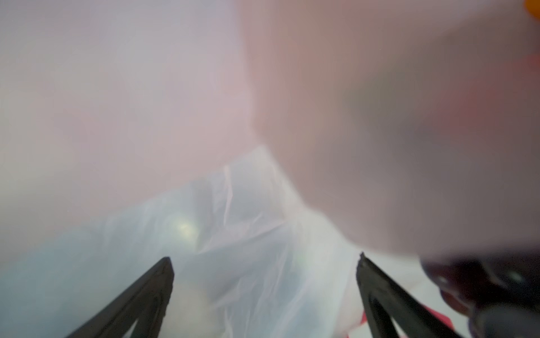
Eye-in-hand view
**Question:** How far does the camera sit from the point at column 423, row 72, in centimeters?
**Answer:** It's about 13.1 cm away.

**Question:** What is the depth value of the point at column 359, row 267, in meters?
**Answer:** Maybe 0.095 m.

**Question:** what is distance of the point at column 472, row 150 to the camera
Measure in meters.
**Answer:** 0.116 m or so.

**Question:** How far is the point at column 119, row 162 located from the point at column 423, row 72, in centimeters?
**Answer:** Close to 31.3 cm.

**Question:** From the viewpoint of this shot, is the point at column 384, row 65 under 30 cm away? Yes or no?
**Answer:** Yes.

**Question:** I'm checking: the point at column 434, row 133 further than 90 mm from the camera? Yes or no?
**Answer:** Yes.

